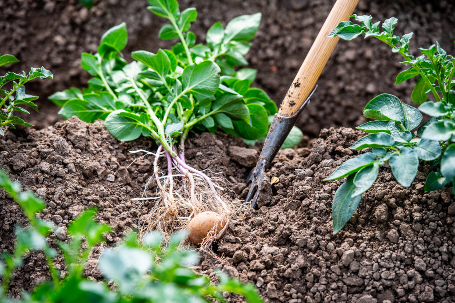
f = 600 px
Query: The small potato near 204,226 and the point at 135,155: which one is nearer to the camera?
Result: I'd say the small potato near 204,226.
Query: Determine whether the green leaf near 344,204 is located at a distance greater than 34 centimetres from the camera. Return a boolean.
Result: True
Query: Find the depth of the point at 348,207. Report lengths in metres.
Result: The depth is 0.753 metres.
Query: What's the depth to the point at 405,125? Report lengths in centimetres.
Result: Approximately 81.0 centimetres.
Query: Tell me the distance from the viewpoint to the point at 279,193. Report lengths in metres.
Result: I'd estimate 0.891 metres.
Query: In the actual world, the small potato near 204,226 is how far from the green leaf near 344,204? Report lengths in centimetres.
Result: Somewhere around 19.6 centimetres.
